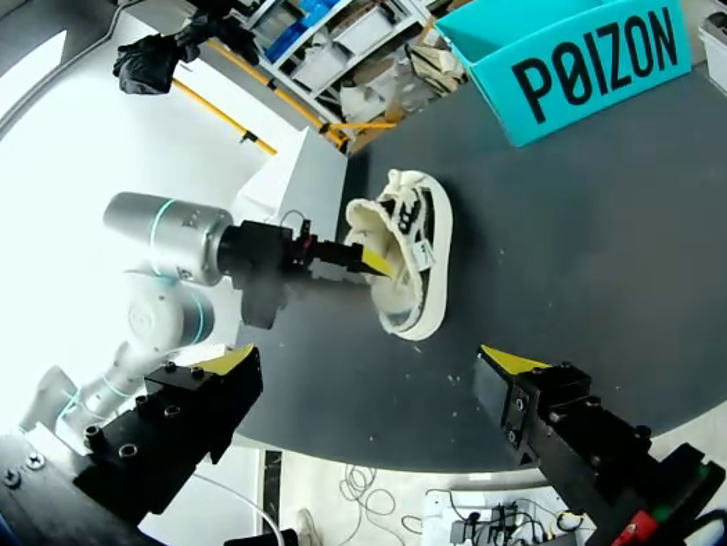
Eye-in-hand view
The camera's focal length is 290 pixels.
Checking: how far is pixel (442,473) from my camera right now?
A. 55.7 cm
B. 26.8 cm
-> B.
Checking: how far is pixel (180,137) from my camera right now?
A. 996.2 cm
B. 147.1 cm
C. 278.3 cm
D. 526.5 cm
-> B.
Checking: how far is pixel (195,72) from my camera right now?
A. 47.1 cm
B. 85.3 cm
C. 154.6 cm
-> C.
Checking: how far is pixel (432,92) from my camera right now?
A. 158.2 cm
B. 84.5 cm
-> A.
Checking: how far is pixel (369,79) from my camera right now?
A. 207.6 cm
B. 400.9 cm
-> A.
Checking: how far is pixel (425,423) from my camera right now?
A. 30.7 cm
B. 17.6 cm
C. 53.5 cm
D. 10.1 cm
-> A.
